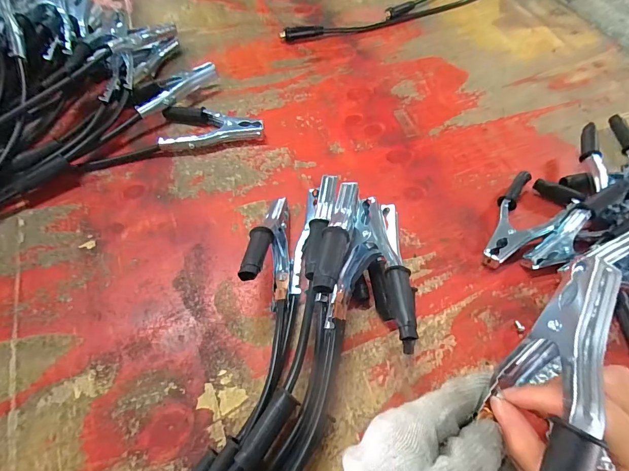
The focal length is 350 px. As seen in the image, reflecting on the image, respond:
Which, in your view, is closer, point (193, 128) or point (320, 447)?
point (320, 447)

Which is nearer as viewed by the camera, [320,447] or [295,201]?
[320,447]

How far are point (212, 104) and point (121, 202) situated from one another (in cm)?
20.8

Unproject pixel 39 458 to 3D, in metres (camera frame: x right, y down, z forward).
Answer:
(-0.226, 0.184, 0.284)

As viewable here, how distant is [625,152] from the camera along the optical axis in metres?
0.518

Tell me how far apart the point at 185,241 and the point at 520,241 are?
1.273 feet

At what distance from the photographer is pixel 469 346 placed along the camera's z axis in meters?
0.354

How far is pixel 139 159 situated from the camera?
46.5 cm

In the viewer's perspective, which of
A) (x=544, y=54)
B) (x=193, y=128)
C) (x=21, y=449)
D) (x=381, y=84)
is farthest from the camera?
(x=544, y=54)

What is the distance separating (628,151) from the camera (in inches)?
20.16

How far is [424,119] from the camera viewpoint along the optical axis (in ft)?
1.760

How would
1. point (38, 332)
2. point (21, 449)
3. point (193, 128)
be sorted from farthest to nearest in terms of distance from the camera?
point (193, 128), point (38, 332), point (21, 449)

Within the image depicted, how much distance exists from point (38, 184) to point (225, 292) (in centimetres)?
27.0

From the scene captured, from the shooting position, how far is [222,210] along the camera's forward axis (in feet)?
1.396

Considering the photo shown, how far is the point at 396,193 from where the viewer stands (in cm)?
45.5

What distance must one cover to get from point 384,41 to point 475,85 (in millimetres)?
186

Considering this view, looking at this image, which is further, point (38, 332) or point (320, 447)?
point (38, 332)

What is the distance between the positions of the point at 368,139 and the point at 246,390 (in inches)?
14.54

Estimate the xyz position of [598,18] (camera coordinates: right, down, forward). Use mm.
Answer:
(621, -475, 757)

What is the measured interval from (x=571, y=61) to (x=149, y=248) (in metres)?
0.801

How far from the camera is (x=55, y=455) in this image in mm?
286

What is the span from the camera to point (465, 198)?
0.459 metres

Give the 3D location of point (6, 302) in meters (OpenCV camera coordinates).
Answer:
(-0.312, 0.068, 0.351)
